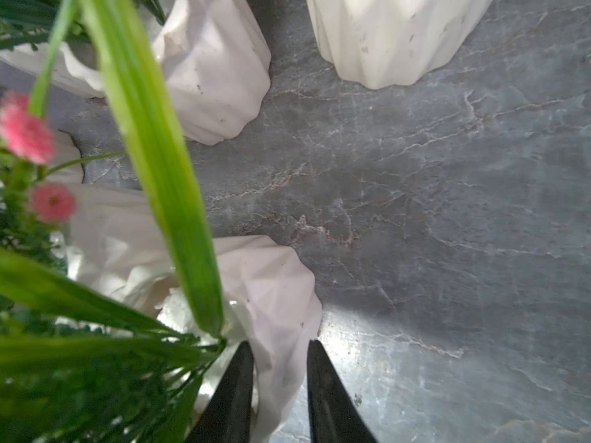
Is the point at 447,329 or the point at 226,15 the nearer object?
the point at 226,15

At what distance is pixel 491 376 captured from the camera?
141 millimetres

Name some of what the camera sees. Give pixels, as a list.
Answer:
- long green leaf (159,173)

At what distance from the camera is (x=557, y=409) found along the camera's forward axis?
13.5 centimetres

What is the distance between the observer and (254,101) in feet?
0.52

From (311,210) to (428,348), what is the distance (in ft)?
0.32

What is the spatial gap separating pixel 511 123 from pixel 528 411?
5.43 inches

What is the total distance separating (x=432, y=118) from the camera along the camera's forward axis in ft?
0.48

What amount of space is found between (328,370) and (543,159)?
5.79 inches

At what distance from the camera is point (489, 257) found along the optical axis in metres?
0.14

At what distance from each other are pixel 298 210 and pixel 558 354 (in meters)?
0.15

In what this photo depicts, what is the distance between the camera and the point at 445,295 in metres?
0.14

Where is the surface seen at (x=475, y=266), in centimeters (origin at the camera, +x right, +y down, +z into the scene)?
(9.6, 2.2, 14.2)

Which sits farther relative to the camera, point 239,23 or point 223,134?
point 223,134

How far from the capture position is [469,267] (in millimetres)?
143

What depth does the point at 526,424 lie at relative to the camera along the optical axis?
13.8cm

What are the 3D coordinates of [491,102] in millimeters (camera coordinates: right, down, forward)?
(104, -60, 140)

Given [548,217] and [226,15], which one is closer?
[226,15]
